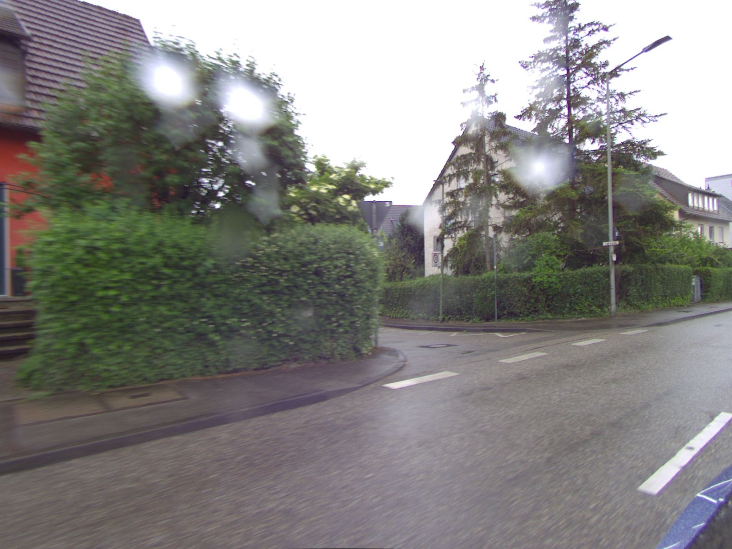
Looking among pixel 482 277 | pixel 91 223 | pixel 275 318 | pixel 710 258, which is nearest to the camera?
pixel 91 223

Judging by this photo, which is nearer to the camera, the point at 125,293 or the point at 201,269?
the point at 125,293

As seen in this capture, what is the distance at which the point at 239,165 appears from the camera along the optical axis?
673 centimetres

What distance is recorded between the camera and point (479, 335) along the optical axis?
44.5 ft

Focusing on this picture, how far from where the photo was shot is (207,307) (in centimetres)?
609

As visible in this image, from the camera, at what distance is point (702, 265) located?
947 inches

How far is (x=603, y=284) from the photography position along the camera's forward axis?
16038 mm

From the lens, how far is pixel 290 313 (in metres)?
7.10

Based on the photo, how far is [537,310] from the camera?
53.9ft

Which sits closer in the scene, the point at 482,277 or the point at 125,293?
the point at 125,293

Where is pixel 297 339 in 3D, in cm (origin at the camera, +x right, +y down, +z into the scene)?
(-110, 100, 720)

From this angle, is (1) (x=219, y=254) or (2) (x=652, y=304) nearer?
(1) (x=219, y=254)

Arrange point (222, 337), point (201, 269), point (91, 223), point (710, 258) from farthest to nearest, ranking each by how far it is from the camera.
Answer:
1. point (710, 258)
2. point (222, 337)
3. point (201, 269)
4. point (91, 223)

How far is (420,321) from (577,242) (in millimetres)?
7352

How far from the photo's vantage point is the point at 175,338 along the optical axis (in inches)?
230

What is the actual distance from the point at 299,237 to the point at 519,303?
11.5m

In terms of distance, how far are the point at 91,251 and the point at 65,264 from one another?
0.29 metres

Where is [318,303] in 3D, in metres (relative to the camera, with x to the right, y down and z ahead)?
(-0.79, 0.45, 7.49)

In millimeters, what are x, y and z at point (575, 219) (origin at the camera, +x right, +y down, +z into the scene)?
(8028, -2019, 17813)

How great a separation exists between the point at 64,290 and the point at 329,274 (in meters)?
3.76

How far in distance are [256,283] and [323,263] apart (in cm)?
121

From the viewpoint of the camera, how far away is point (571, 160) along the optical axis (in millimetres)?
19678

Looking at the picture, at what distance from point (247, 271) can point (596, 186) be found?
15.4m
